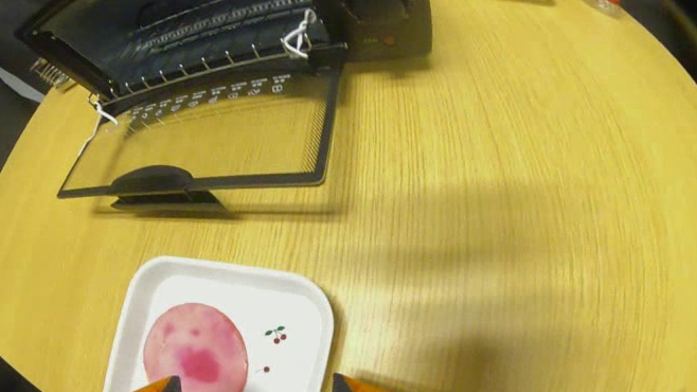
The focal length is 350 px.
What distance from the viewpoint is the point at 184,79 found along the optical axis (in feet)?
0.890

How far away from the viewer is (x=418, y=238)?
20.3cm

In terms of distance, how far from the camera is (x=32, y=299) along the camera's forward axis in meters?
0.243

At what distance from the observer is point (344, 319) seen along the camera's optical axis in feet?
0.615

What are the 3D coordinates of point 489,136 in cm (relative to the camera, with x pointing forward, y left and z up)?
(22.4, -9.9, 5.0)

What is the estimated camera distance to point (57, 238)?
0.915 ft

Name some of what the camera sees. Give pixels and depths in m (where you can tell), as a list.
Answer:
- desk (528,205): 0.197 m
- toaster oven (252,3)

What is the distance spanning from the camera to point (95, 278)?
0.238m

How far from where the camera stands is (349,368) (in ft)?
0.561

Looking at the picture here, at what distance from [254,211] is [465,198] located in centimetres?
14.1

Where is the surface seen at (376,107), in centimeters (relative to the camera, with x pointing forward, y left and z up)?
(25.6, -2.4, 7.7)

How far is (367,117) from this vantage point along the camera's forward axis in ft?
0.832

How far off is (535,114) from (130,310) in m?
0.333

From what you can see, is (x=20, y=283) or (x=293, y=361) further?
(x=20, y=283)

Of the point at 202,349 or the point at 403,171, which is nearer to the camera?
the point at 202,349

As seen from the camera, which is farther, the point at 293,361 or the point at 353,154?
the point at 353,154

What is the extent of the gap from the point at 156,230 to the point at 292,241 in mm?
122

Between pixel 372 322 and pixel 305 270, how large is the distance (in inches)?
2.17
